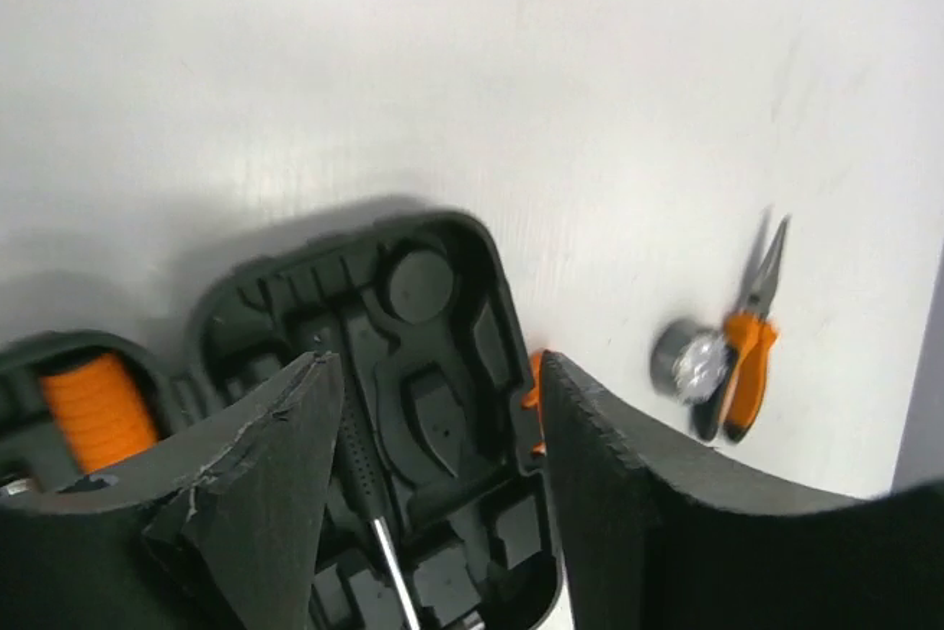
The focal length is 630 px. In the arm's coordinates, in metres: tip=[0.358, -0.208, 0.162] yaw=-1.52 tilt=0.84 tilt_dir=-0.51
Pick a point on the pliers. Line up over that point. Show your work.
Pliers: pixel (747, 349)
Spot straight below the gripper: (272, 277)
Error right in the picture: about 0.319 m
Error up in the picture: about -0.075 m
Picture right, in the arm's axes = (cos(yaw), sin(yaw)) = (cos(-1.52), sin(-1.52)) = (0.051, -0.999)
Picture up, in the arm's axes = (-sin(yaw), cos(yaw)) = (0.999, 0.051)
Move = error right * picture right + error up * picture up = 0.319 * (0.051, -0.999) + (-0.075) * (0.999, 0.051) = (-0.059, -0.323) m
Target = tip + move = (0.358, -0.208) + (-0.059, -0.323) = (0.299, -0.531) m
Length of the move = sqrt((-0.059)^2 + (-0.323)^2) = 0.328 m
Lined up already (within 0.02 m)? 0.328 >= 0.02, so no
